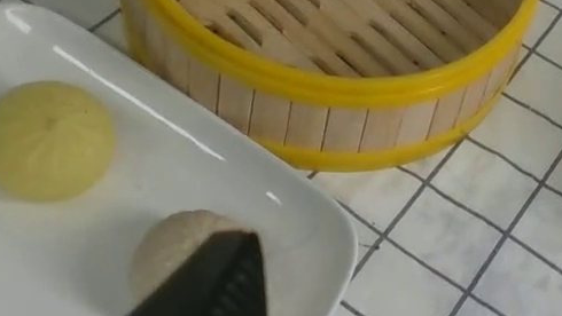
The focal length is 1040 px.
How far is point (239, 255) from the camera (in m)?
0.106
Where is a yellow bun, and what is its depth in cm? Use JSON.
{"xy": [47, 134], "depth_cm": 45.5}
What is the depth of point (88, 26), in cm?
55.3
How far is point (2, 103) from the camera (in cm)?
46.4
